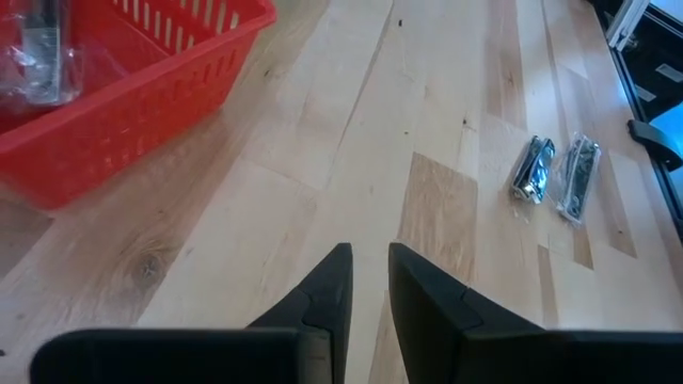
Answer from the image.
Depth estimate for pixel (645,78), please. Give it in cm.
54.9 centimetres
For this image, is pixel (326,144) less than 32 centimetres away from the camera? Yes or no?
yes
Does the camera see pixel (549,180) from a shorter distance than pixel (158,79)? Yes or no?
no
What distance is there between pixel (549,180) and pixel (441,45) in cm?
13.8 centimetres
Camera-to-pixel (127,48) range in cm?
16.9 centimetres
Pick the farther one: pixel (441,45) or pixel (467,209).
pixel (441,45)
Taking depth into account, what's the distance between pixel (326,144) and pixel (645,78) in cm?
63.3 centimetres
